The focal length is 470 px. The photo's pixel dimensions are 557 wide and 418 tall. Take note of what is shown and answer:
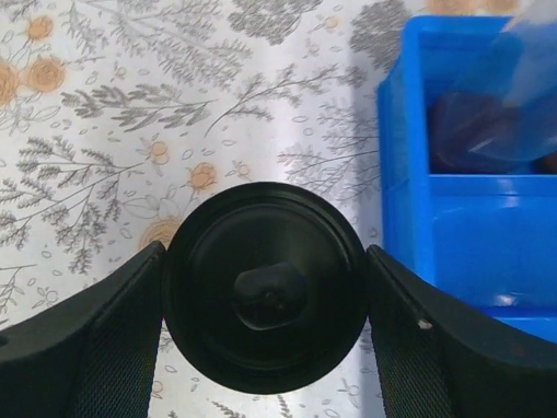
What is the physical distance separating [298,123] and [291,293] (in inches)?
9.39

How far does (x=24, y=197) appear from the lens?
331mm

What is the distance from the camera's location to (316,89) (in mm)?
351

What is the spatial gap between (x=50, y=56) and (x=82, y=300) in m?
0.31

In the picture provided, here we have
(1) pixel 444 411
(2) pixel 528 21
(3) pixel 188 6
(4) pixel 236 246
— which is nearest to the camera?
(1) pixel 444 411

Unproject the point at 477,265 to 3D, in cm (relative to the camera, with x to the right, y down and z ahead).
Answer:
(13.9, 3.9, 32.9)

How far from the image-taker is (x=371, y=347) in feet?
1.06

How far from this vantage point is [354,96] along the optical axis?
351 mm

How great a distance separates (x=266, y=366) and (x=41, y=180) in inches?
10.50

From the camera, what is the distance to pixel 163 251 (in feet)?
0.46

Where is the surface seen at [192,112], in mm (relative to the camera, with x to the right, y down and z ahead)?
(-64, -72, 345)

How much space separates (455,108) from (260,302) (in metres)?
0.21

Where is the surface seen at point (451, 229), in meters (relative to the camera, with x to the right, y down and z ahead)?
(0.122, 0.014, 0.332)

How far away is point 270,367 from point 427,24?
8.77 inches

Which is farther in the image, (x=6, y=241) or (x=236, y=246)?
(x=6, y=241)

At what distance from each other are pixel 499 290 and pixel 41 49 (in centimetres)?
37.7

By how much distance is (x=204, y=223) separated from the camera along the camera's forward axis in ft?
0.44

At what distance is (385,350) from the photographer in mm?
121

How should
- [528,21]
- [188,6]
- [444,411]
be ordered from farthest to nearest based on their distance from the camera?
[188,6]
[528,21]
[444,411]

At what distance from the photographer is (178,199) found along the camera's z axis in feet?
1.10

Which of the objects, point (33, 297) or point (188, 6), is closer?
point (33, 297)

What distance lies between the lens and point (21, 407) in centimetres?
6.1
